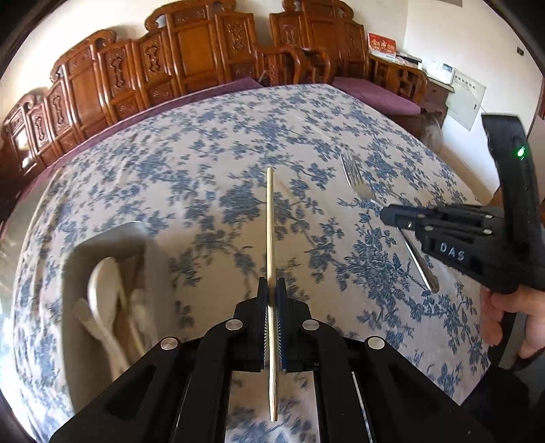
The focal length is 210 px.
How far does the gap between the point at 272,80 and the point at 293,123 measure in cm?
67.7

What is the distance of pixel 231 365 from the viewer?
0.061 metres

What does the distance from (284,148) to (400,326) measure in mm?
298

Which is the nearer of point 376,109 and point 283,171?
point 283,171

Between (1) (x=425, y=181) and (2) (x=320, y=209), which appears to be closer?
(2) (x=320, y=209)

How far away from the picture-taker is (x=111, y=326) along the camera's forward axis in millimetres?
152

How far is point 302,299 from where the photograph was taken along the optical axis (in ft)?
0.598

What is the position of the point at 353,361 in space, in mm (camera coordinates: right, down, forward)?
(29, 47, 61)

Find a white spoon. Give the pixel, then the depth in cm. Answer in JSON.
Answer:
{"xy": [102, 290], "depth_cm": 13.9}

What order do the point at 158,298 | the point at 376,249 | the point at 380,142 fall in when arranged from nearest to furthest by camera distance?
the point at 158,298 < the point at 376,249 < the point at 380,142

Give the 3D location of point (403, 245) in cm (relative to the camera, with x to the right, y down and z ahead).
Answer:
(15.4, 1.6, 21.0)

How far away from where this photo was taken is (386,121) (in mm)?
411

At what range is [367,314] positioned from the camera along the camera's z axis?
0.556ft

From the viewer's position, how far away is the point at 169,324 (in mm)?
152

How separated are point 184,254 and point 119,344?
0.416 ft

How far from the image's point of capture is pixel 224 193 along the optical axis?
10.37 inches

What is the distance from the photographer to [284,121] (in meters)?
0.382

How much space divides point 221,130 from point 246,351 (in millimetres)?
400
